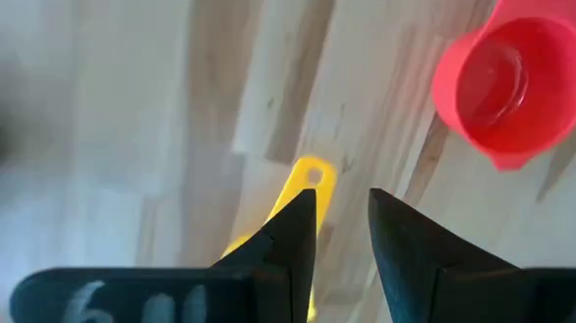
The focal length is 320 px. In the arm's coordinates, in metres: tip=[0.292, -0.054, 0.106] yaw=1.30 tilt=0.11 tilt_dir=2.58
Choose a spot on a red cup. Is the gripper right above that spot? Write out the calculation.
Red cup: at (516, 85)
Where the gripper would land: (325, 136)
Gap right in the image ≈ 0.132 m
Gap up in the image ≈ 0.034 m
Image right, in the arm's axes = (cos(yaw), sin(yaw)) = (cos(1.30), sin(1.30)) = (0.267, 0.964)
Image up, in the arm's axes = (-sin(yaw), cos(yaw)) = (-0.964, 0.267)
Move = gap right × image right + gap up × image up = 0.132 × (0.267, 0.964) + 0.034 × (-0.964, 0.267) = (0.002, 0.136) m
Target = tip + move = (0.292, -0.054) + (0.002, 0.136) = (0.294, 0.082) m
Length of the move = √(0.002² + 0.136²) = 0.136 m
Lined up (within 0.02 m)? 0.136 ≥ 0.02, so no
